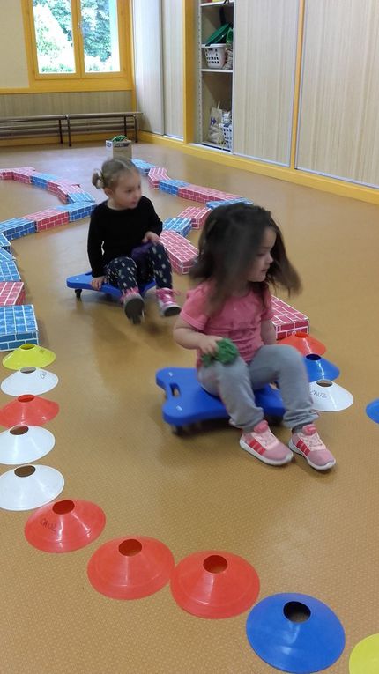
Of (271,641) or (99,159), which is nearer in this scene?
(271,641)

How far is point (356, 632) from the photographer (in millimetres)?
1093

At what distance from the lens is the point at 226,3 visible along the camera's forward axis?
20.0 ft

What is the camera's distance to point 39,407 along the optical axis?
1.81m

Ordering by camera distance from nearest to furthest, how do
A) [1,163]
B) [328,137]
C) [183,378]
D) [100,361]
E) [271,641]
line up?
1. [271,641]
2. [183,378]
3. [100,361]
4. [328,137]
5. [1,163]

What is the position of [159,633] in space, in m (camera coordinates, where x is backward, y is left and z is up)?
(-1.10, 0.06, -0.55)

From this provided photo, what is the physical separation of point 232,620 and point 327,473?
53 centimetres

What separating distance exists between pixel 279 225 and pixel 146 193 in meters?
1.41

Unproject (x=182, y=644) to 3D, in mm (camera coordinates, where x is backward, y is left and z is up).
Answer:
(-1077, 14, -559)

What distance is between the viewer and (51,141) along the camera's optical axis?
26.7 ft

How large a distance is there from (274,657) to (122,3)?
879 cm

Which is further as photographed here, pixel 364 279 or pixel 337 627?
pixel 364 279

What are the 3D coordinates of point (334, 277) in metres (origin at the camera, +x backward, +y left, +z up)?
(-2.97, -0.73, 0.30)

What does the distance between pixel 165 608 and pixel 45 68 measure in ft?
26.9

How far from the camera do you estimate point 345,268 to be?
3100 millimetres

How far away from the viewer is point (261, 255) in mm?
1522

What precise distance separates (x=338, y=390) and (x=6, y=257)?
6.36 feet

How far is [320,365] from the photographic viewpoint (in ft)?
6.71

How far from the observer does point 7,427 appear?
68.1 inches

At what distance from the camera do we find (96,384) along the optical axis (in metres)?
2.00

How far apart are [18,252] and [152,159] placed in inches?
139

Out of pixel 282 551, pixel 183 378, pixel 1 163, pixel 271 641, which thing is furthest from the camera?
pixel 1 163

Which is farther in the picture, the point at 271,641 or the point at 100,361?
the point at 100,361
